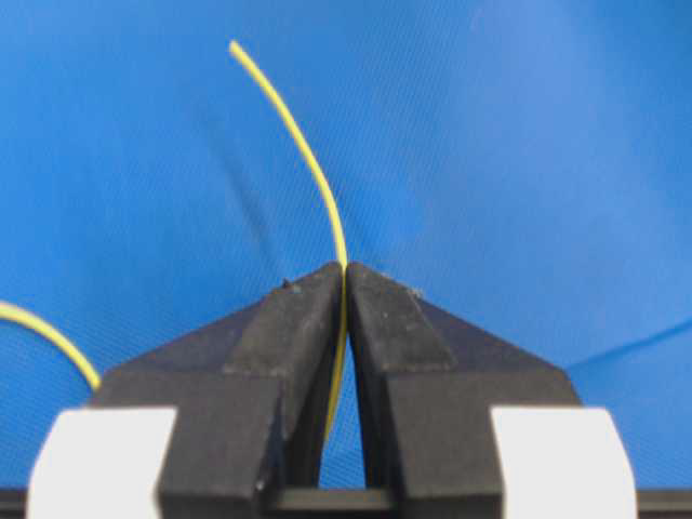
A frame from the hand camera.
Q: quick q: point [439, 184] farther from cam than point [207, 451]?
A: Yep
Q: How far off is point [355, 70] from whoever took this picture, in centimeters?
A: Around 22.0 centimetres
Q: Please determine how far apart point [355, 70] and point [178, 158] are. In centimeters, please.
A: Around 6.2 centimetres
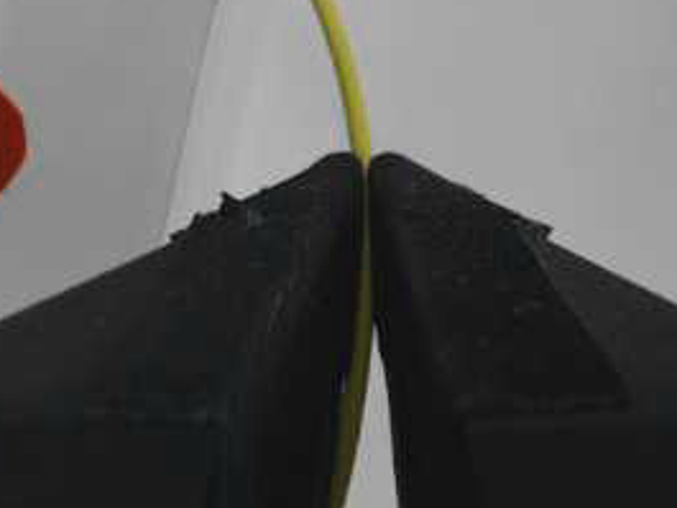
Q: quick q: point [3, 299] farther from cam than point [246, 254]?
A: Yep
Q: How far off is point [453, 238] from whoever took this picture, in centimeters?
A: Around 12.5 centimetres
Q: Please determine how far apart point [67, 29] and point [453, 238] are. In centimeters, please.
A: Around 6.6 centimetres
